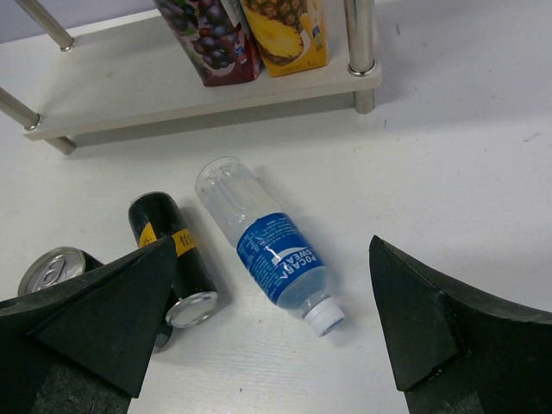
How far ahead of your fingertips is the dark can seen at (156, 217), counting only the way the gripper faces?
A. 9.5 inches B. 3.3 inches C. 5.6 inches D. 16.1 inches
C.
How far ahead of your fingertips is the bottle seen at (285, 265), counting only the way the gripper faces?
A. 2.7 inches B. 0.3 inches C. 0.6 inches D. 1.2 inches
A.
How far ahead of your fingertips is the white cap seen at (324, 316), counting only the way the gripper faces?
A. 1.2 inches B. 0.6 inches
A.
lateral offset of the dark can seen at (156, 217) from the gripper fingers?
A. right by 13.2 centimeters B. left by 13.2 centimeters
B.
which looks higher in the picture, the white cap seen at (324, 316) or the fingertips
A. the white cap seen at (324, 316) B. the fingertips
B.
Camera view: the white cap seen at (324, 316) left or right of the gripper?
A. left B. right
B.
